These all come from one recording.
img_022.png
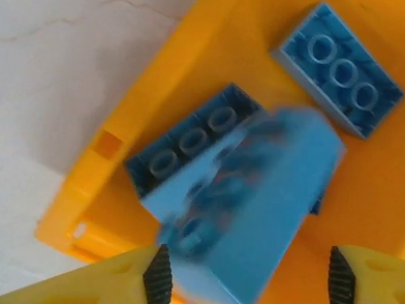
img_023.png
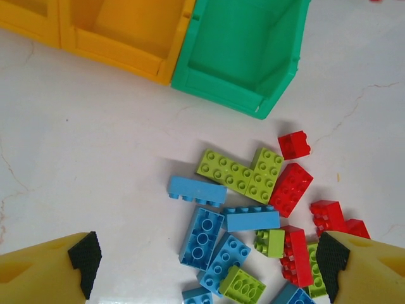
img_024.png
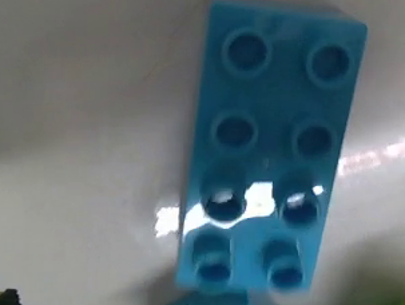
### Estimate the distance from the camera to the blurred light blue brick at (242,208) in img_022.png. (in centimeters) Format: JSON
{"answer_cm": 11.9}

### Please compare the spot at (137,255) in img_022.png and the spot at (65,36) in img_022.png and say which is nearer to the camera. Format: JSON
{"answer": "spot at (137,255) in img_022.png"}

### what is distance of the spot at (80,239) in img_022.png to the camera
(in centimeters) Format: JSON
{"answer_cm": 16.3}

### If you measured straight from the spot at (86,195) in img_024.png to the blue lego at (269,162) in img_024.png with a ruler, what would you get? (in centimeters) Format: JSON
{"answer_cm": 4.9}

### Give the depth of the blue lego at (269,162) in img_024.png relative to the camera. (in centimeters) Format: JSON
{"answer_cm": 10.8}

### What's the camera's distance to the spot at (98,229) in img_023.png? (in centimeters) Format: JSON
{"answer_cm": 27.7}

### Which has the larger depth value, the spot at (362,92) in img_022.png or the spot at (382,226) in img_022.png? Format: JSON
{"answer": "spot at (362,92) in img_022.png"}

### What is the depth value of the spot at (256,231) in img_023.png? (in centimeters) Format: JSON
{"answer_cm": 30.7}

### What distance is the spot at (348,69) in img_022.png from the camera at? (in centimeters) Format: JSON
{"answer_cm": 18.2}

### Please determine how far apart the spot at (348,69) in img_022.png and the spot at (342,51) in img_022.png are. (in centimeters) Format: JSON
{"answer_cm": 0.9}

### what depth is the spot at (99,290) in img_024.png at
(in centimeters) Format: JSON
{"answer_cm": 14.4}

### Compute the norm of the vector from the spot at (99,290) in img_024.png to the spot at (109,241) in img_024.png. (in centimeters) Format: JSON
{"answer_cm": 1.5}

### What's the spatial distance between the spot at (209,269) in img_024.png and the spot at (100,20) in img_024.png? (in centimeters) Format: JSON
{"answer_cm": 6.0}

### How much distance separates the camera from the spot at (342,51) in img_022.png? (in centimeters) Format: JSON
{"answer_cm": 18.3}

